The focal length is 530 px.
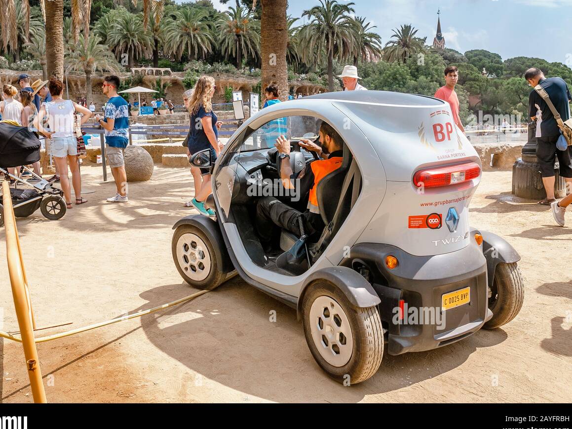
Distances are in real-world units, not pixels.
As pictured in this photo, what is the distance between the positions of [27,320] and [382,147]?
210 cm

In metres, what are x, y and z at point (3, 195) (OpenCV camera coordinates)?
(-2.21, -0.15, 4.07)

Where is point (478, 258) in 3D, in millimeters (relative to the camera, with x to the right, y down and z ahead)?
(1228, 283, 3399)

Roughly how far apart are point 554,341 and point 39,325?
3880mm

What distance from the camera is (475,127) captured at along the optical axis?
26379 millimetres

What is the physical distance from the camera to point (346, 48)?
173 ft

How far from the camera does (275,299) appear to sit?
461 centimetres

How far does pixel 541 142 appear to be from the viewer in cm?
753

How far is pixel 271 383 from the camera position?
324cm

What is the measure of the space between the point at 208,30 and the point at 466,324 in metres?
63.4

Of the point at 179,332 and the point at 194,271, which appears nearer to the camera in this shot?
the point at 179,332

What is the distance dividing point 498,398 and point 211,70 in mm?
59964

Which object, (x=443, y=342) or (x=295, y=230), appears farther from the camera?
(x=295, y=230)

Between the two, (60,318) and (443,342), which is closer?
(443,342)

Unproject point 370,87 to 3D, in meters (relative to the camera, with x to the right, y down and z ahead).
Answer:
(8.73, -13.11, 54.43)

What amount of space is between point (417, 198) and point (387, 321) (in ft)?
2.50

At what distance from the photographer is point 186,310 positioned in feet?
14.4

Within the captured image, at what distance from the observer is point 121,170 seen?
8791 mm

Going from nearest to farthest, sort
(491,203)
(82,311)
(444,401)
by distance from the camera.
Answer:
(444,401) → (82,311) → (491,203)

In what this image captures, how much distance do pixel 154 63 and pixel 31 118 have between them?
56.3 metres

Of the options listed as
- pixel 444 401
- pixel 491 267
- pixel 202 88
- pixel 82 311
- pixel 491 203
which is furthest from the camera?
pixel 491 203

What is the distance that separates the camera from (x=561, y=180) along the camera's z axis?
26.5ft

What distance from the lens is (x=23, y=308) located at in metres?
2.22
